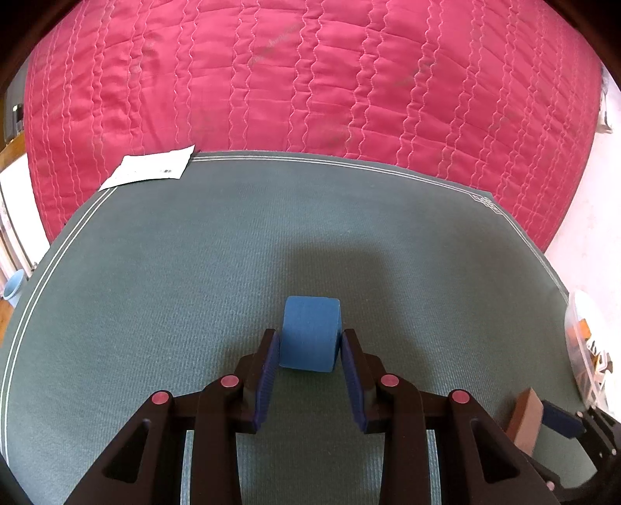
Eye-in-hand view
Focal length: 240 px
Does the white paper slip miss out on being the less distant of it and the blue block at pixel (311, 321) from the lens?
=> Yes.
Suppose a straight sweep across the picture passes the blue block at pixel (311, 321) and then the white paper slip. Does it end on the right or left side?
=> Left.
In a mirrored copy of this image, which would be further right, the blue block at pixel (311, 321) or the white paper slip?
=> The white paper slip.
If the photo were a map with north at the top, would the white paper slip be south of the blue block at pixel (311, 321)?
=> No.
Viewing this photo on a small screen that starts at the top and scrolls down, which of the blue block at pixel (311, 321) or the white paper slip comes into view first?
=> The white paper slip.
